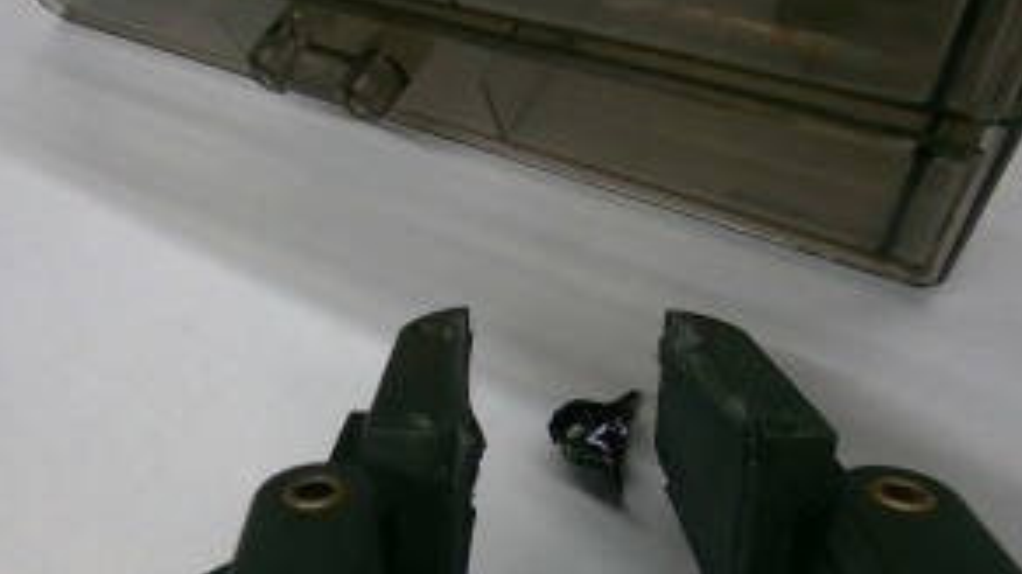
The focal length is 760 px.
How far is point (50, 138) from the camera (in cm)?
19.5
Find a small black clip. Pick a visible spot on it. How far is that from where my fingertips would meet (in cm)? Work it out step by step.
Where the fingertips would meet: pixel (562, 369), depth ≈ 11.2 cm
Small black clip: pixel (589, 421), depth ≈ 11.6 cm
Forward = object depth − fingertip depth = 11.6 − 11.2 = 0.4 cm
Right of the fingertips ≈ 0.4 cm
Down from the fingertips ≈ 0.8 cm
Total distance = √(forward² + right² + down²) = √(0.4² + 0.4² + 0.8²) = 1.0 cm
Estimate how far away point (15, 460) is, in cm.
15.4
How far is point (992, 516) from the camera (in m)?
0.106
